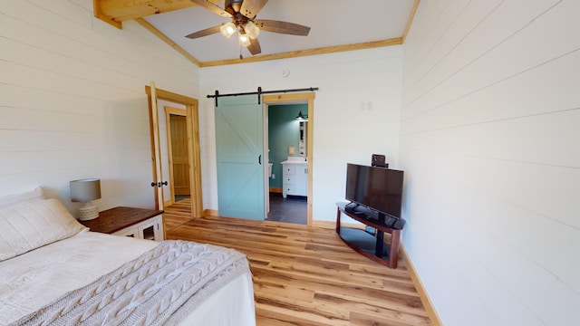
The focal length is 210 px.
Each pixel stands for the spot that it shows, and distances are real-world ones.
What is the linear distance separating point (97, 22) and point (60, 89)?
914 mm

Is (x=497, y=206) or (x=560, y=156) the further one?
(x=497, y=206)

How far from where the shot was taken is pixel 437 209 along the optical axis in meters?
1.73

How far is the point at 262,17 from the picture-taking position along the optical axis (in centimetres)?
270

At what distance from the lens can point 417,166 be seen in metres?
2.25

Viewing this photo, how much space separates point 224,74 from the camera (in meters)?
3.83

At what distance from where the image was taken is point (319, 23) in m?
2.77

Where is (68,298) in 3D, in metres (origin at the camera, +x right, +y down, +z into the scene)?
(-1.02, 0.62, 0.96)

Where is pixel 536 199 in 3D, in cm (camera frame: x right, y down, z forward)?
(94, 14, 80)

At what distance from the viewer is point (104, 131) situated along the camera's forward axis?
246cm

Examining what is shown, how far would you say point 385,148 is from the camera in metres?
3.23

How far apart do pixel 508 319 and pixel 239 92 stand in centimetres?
392

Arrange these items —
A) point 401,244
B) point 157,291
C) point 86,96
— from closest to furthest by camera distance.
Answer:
point 157,291, point 86,96, point 401,244

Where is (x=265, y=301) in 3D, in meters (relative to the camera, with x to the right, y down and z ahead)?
(-0.22, 1.25, 1.90)

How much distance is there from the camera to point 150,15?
2678 millimetres

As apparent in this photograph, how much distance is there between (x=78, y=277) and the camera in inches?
46.5

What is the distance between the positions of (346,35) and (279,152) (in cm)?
335

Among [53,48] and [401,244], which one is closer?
[53,48]

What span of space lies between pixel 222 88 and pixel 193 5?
1.61 metres

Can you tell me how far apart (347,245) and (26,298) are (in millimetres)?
2841

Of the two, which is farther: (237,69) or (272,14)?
(237,69)

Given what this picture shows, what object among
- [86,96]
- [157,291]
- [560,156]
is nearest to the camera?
[560,156]

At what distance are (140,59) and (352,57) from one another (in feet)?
9.84
